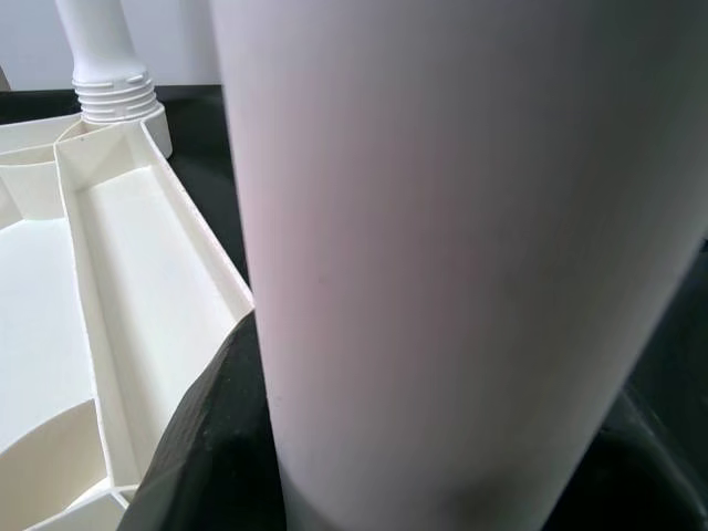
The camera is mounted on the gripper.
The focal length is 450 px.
**quick check: pixel 539,214 or pixel 155,103 closer to cam?**
Pixel 539,214

**Is pixel 199,301 farther from the camera than pixel 620,313?**
Yes

**How far is pixel 645,75 from where the picture was taken? A rough figure will do.**
36 mm

**For this image, is the camera closer to pixel 283,56 or not, when compared with pixel 95,133?**
Yes

**How long would a straight line from pixel 155,103 to pixel 645,75 be? A rough figure will do.**
398 mm

**How far from pixel 199,301 is pixel 539,214? A rough figure will do.**
196 mm

